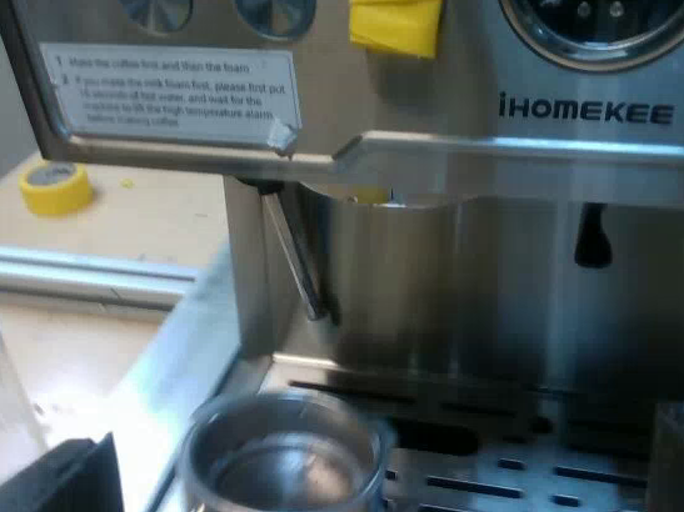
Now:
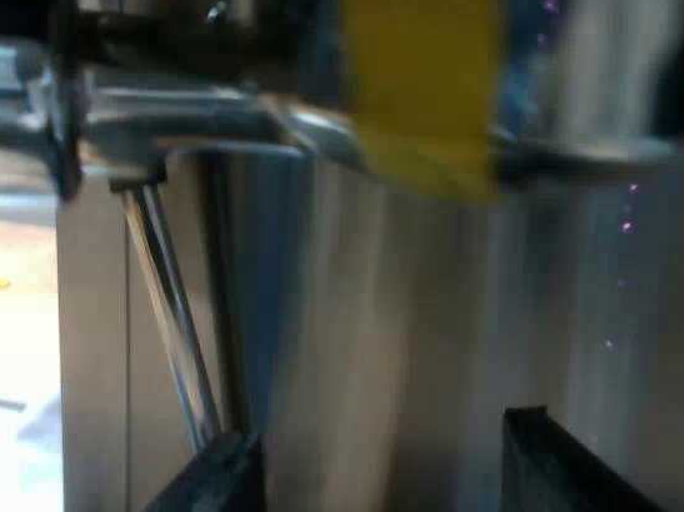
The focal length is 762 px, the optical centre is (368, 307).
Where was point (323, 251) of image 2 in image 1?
[360, 209]
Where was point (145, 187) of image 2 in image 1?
[275, 194]
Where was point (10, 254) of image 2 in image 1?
hidden
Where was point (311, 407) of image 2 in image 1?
[361, 281]
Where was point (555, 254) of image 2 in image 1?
[470, 206]
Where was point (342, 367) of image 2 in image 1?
[374, 262]
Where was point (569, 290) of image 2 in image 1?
[478, 222]
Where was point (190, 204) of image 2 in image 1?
[294, 191]
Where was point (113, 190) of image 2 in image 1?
[258, 189]
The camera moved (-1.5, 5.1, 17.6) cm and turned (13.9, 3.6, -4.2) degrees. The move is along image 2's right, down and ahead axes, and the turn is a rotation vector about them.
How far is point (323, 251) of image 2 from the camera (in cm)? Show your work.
Same point in image 1: (360, 209)
Lens distortion: small
With the camera's turn undone = (360, 209) rotated by (-13.9, -3.6, 4.2) degrees = (312, 393)
Disparity in y = 393 - 251 = 142 px
Pixels from centre = 393 - 307 = 86 px
Depth = (focal length * move down - pixels from centre * move ahead) / disparity = (762 * 5.1 - 86 * 17.6) / 142 = (3886.2 - 1513.6) / 142 = 2372.6 / 142 = 16.7 cm
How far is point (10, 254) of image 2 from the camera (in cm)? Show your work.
Same point in image 1: hidden, so can't triangulate
Depth by eye ≈ 54.4 cm
